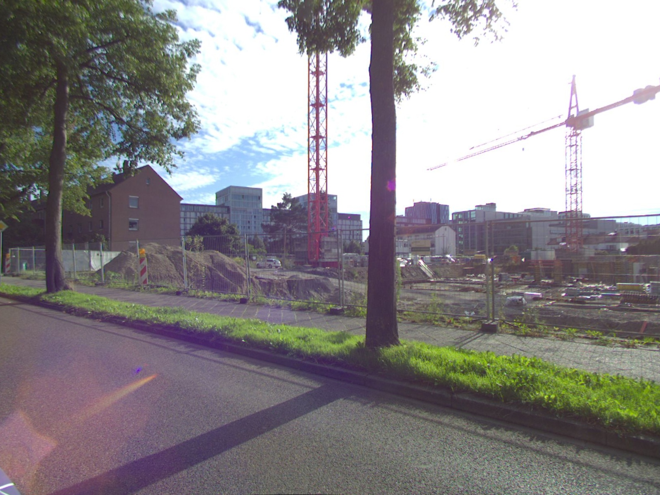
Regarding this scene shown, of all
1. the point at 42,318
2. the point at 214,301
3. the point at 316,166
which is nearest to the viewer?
the point at 42,318

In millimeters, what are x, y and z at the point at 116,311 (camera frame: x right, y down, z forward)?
(-5254, 1523, 9774)

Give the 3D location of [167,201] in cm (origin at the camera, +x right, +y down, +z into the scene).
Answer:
(-2155, -587, 5306)

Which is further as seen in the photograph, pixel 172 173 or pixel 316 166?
pixel 316 166

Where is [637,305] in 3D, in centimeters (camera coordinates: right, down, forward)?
(2069, 382, 2956)

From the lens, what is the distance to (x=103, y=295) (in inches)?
563

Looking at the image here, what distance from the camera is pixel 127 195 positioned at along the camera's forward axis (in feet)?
160

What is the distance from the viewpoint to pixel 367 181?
18.2ft

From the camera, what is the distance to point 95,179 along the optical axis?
25.6m

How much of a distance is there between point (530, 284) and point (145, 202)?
5810 cm

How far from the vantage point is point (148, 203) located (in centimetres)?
5084

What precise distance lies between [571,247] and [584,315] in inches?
2570

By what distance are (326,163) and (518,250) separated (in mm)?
52638

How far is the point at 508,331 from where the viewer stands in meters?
25.1

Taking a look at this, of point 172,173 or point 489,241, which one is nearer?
point 489,241

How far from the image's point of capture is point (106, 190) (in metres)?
47.0

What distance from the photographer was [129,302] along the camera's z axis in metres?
12.1

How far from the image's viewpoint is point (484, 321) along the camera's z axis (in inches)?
330

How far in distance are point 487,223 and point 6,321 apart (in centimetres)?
1063

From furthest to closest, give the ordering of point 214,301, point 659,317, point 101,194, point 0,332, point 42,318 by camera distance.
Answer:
point 101,194 > point 659,317 > point 214,301 > point 42,318 > point 0,332

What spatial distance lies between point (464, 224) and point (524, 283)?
65744 millimetres

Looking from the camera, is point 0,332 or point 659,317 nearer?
point 0,332

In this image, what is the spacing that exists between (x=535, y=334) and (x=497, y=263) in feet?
63.5
